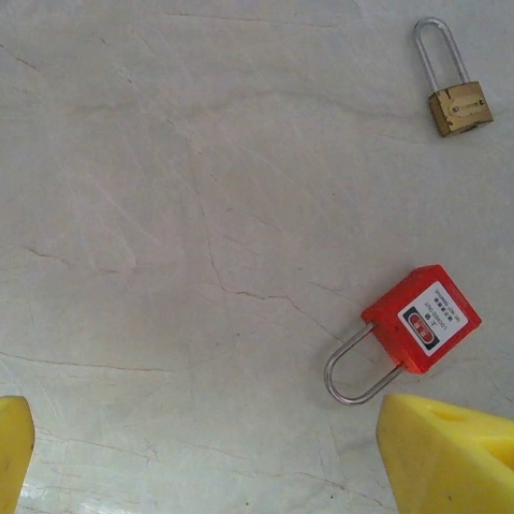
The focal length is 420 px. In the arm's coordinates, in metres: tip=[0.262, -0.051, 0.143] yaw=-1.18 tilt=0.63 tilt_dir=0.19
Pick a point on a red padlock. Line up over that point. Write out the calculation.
Red padlock: pixel (425, 316)
Spot straight below the gripper: (167, 366)
Gap right in the image ≈ 0.130 m
Gap up in the image ≈ 0.024 m
Image right, in the arm's axes = (cos(yaw), sin(yaw)) = (cos(-1.18), sin(-1.18)) = (0.381, -0.925)
Image up, in the arm's axes = (-sin(yaw), cos(yaw)) = (0.925, 0.381)
Move = gap right × image right + gap up × image up = 0.130 × (0.381, -0.925) + 0.024 × (0.925, 0.381) = (0.072, -0.111) m
New position = tip + move = (0.262, -0.051) + (0.072, -0.111) = (0.334, -0.162) m
Distance to move = √(0.072² + (-0.111)²) = 0.132 m
Lined up before moving (within 0.02 m)? 0.132 ≥ 0.02, so no
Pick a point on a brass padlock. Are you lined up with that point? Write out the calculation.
Brass padlock: pixel (458, 106)
Spot straight below the gripper: (167, 366)
Gap right in the image ≈ 0.165 m
Gap up in the image ≈ 0.144 m
Image right, in the arm's axes = (cos(yaw), sin(yaw)) = (cos(-1.18), sin(-1.18)) = (0.381, -0.925)
Image up, in the arm's axes = (-sin(yaw), cos(yaw)) = (0.925, 0.381)
Move = gap right × image right + gap up × image up = 0.165 × (0.381, -0.925) + 0.144 × (0.925, 0.381) = (0.196, -0.098) m
New position = tip + move = (0.262, -0.051) + (0.196, -0.098) = (0.458, -0.149) m
Distance to move = √(0.196² + (-0.098)²) = 0.219 m
Lined up (within 0.02 m)? 0.219 ≥ 0.02, so no
